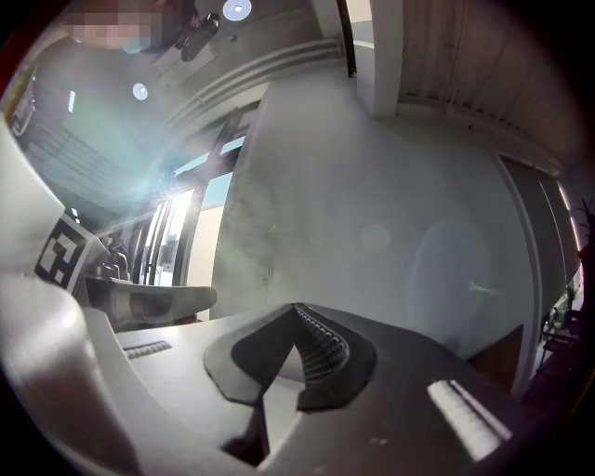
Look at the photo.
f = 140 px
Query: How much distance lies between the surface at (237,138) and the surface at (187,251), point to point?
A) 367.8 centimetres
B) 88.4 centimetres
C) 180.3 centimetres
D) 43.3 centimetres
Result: C
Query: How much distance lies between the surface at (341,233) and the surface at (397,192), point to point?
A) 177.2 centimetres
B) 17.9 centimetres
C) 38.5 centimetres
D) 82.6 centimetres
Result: C
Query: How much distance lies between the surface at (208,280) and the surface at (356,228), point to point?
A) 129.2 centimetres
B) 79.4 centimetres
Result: A
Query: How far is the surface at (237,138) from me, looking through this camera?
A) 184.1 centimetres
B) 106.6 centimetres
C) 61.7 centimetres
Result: A
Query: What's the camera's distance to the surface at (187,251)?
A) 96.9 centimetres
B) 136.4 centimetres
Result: B
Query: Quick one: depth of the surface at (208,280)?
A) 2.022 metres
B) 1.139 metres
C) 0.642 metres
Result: B
